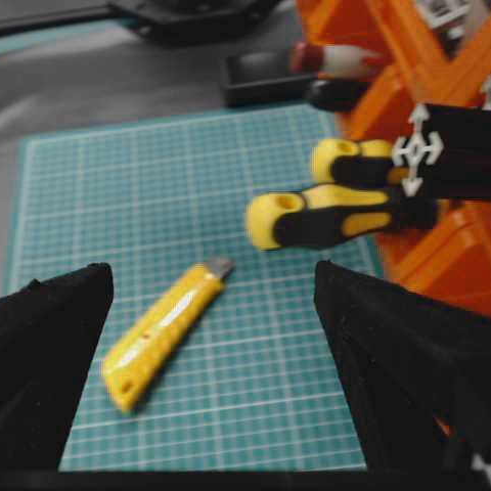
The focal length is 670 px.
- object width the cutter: 3.4 cm
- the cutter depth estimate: 45.9 cm
